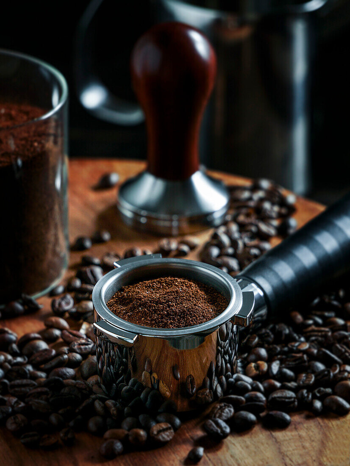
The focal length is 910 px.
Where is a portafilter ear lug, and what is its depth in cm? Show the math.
Pixel: (136, 259)
Endpoints: (113, 264), (161, 254)
Size in pixels = √((161 − 113)² + (264 − 254)²) = 49 px
True size ≈ 2.1 cm
Depth = focal length × true size / size in pixels = 910 × 2.1 / 49 = 39.0 cm
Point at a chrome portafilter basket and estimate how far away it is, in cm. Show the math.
Pixel: (168, 344)
Endpoints: (94, 325), (237, 344)
Size in pixels = √((237 − 94)² + (344 − 325)²) = 144 px
True size ≈ 5.5 cm
Depth = focal length × true size / size in pixels = 910 × 5.5 / 144 = 34.8 cm
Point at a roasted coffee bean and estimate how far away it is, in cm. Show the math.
Pixel: (276, 419)
Endpoints: (261, 419), (290, 420)
Size in pixels = √((290 − 261)² + (420 − 419)²) = 29 px
True size ≈ 1.2 cm
Depth = focal length × true size / size in pixels = 910 × 1.2 / 29 = 37.7 cm
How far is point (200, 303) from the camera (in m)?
0.357
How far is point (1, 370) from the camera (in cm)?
37.6
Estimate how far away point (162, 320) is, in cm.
34.8
